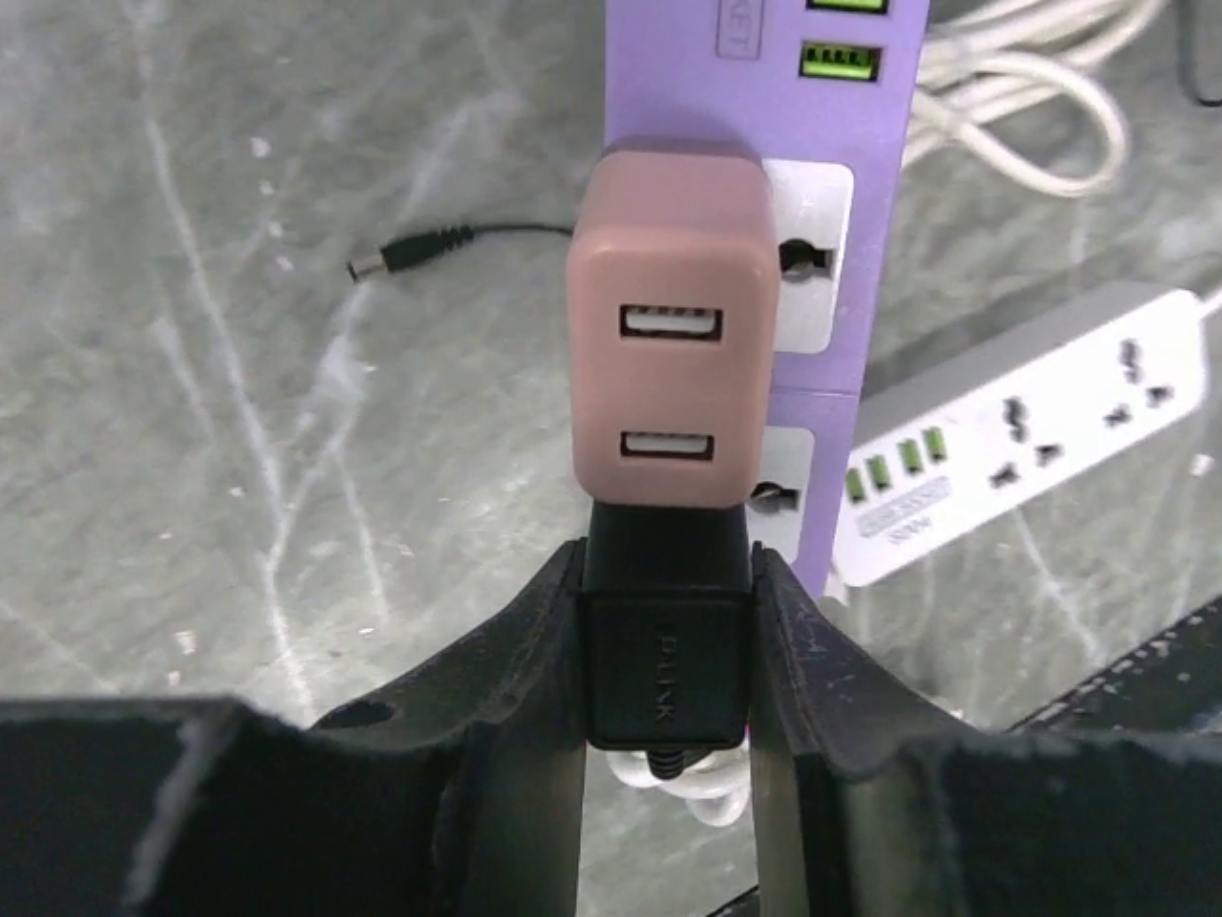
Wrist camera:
[request] in this photo, which way does the white power strip located at [1077, 383] have to slide to end up at the plug located at [673, 272]: right or left?
[reply] left
[request] To get to the plug located at [673, 272], what vertical direction in the photo does the purple socket strip located at [701, 56] need to move in?
[reply] down
[request] In comparison with the purple socket strip located at [701, 56], is the white power strip located at [1077, 383] positioned left or right in the photo?
[reply] right
[request] In this wrist-camera image, is the white power strip located at [1077, 383] closer to the camera than the plug located at [673, 272] or farther from it?
[reply] farther
[request] Hey, quick question: would the plug located at [673, 272] be too wide for the gripper if the fingers open to 1 centimeter? Answer yes or no.
[reply] Yes
[request] Using the purple socket strip located at [701, 56] as the anchor, which vertical direction in the image is the white power strip located at [1077, 383]? Answer up or down.
[reply] down
[request] If the robot picked up the purple socket strip located at [701, 56] and carried it to the white power strip located at [1077, 383], would that object end up farther from the camera or closer to it than where it started?
[reply] farther
